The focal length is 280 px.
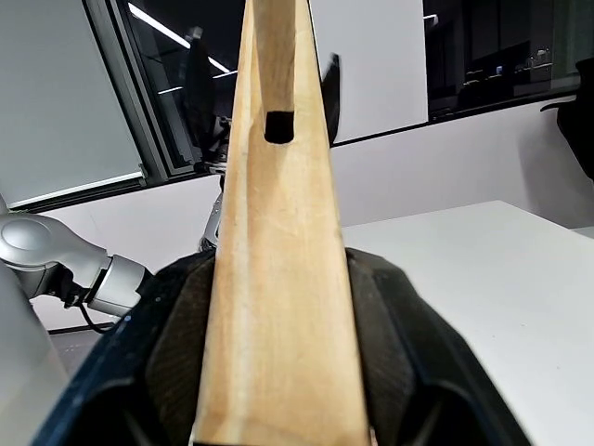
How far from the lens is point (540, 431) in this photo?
284mm

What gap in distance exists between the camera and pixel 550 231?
2.069 feet

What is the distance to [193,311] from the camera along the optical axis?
7.0 centimetres

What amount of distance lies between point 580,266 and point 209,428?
69.6 centimetres

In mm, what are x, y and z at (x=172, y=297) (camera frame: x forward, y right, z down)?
(65, -27, 13)

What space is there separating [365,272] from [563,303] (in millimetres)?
546

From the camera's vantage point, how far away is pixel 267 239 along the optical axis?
0.085 meters

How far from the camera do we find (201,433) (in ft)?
0.213

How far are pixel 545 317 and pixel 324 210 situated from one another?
51.0 centimetres

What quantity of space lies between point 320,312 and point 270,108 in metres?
0.071

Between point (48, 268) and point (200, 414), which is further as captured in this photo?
point (48, 268)

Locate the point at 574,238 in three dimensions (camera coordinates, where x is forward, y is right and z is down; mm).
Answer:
(585, 598, -3)

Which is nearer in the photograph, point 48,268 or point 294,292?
point 294,292

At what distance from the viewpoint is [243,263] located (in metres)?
0.082

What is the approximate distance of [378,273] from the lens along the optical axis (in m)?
0.071

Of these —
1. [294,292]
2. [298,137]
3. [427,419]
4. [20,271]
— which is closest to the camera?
[427,419]

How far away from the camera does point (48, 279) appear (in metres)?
0.327

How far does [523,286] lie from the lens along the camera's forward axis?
48.7 centimetres

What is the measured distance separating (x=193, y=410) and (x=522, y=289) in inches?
23.39

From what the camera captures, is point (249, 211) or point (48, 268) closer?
point (249, 211)

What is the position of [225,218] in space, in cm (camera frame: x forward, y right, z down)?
(8.9, -2.0, -0.7)

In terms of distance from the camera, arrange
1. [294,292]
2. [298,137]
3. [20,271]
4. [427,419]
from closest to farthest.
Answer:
[427,419]
[294,292]
[298,137]
[20,271]
